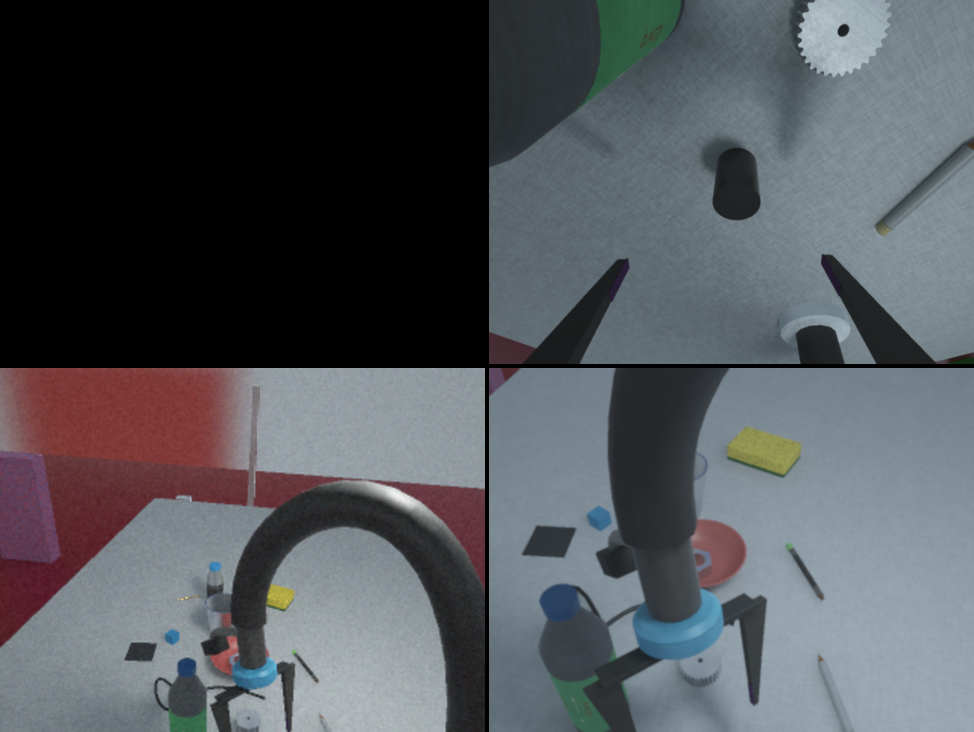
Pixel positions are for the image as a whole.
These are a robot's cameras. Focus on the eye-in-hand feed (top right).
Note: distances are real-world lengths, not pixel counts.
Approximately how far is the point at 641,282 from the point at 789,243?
18.5 cm

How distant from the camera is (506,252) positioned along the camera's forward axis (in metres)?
0.298

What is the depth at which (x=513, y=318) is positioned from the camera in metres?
0.385

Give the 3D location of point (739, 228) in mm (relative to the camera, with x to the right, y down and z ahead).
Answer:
(8, 46, 268)

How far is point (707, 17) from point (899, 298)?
371 mm

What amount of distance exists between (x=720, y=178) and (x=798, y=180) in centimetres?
7.8

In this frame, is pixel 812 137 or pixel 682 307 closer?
pixel 812 137

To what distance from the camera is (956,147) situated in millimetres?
210

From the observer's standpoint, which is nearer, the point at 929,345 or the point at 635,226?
the point at 635,226

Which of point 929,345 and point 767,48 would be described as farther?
point 929,345

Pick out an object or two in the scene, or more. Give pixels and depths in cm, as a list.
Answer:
- cylinder [736,185]: 17.7 cm
- gear [849,38]: 15.0 cm
- marker [928,188]: 22.2 cm

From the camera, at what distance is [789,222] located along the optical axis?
26.1cm

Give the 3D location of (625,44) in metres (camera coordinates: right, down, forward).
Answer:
(-0.031, -0.040, 0.079)

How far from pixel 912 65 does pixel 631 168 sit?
218 millimetres

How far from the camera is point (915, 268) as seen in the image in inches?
11.78

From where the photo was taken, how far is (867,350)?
42.2cm

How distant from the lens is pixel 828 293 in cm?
33.1

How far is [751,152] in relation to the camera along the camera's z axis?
0.216 m
